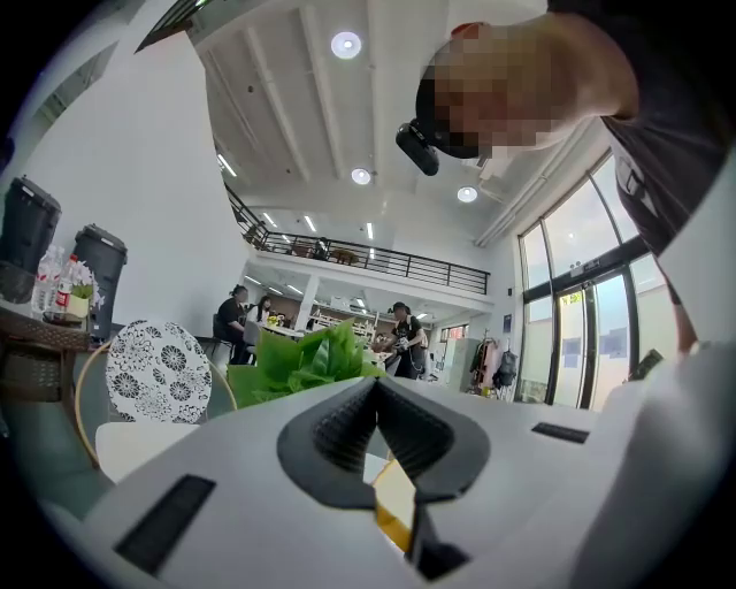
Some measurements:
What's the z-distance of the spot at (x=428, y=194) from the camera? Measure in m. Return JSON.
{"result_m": 5.339}

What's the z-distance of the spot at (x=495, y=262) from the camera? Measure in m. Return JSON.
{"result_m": 4.591}

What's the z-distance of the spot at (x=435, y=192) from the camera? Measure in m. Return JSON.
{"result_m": 5.160}

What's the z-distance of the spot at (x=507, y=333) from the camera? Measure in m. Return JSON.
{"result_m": 3.452}

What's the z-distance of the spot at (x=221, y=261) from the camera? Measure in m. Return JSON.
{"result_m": 2.646}

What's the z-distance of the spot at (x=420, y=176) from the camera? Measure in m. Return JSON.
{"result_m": 4.782}

